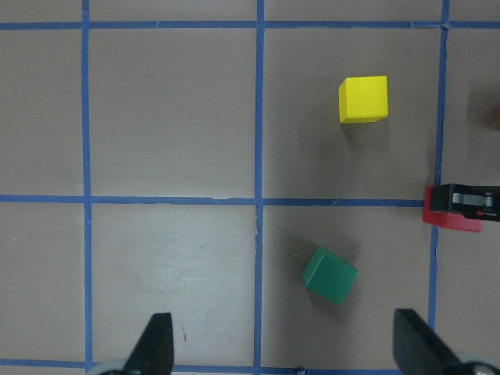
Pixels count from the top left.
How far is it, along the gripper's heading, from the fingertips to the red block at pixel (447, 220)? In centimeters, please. About 27.6 centimeters.
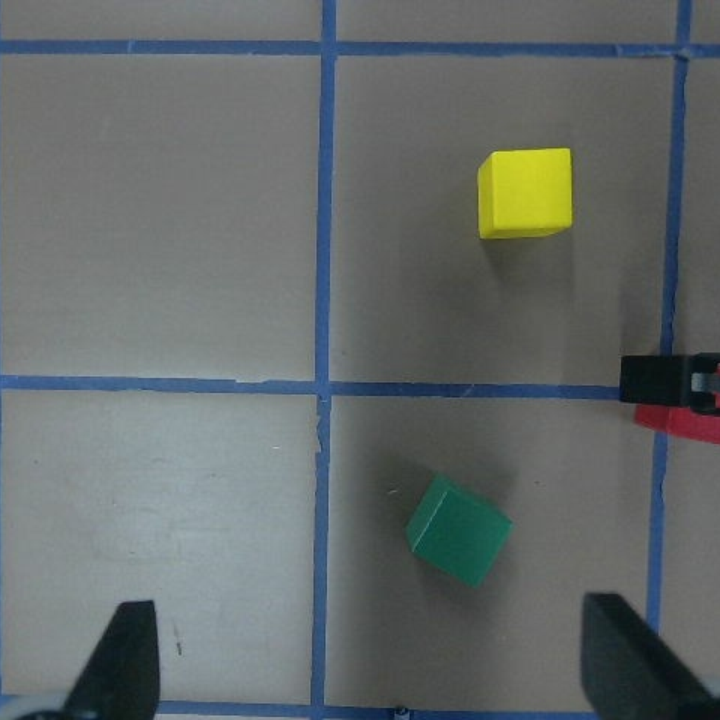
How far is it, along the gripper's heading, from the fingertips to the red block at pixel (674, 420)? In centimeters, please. About 28.1 centimeters.
